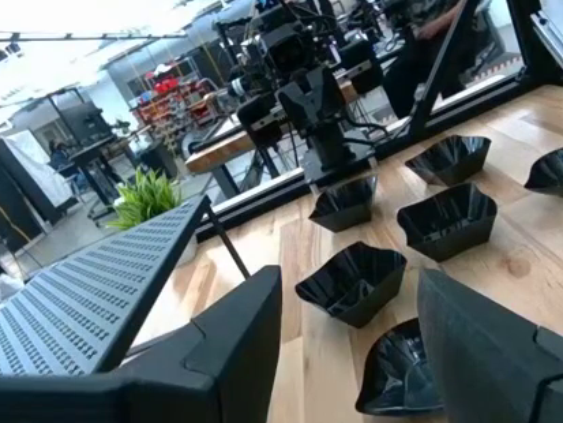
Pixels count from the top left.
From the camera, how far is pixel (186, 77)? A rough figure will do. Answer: 4.06 m.
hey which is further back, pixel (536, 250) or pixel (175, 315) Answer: Pixel (175, 315).
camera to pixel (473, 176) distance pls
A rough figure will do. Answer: 0.52 m.
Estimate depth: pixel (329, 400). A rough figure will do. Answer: 0.32 m.
